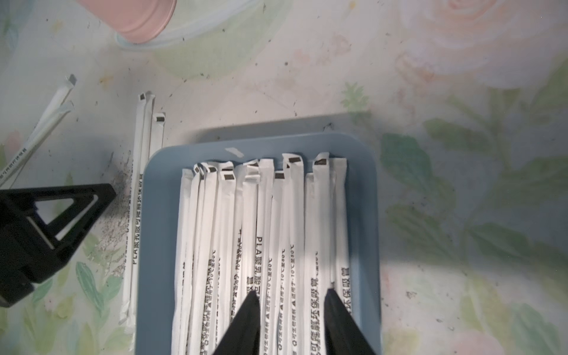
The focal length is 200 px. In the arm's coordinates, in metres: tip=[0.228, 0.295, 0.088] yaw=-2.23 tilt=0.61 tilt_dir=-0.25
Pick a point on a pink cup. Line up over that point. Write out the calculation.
Pink cup: at (139, 19)
Spot straight below the gripper: (311, 258)
Error right in the picture: about -0.184 m
Error up in the picture: about 0.227 m
Picture right, in the arm's axes = (cos(yaw), sin(yaw)) = (cos(-2.23), sin(-2.23)) = (-0.612, -0.790)
Picture up, in the arm's axes = (-sin(yaw), cos(yaw)) = (0.790, -0.612)
Move = error right * picture right + error up * picture up = -0.184 * (-0.612, -0.790) + 0.227 * (0.790, -0.612) = (0.292, 0.006) m
Goal = tip + move = (0.228, 0.295) + (0.292, 0.006) = (0.520, 0.301) m
Distance to move = sqrt(0.292^2 + 0.006^2) = 0.292 m
Already lined up (within 0.02 m)? 0.292 >= 0.02, so no
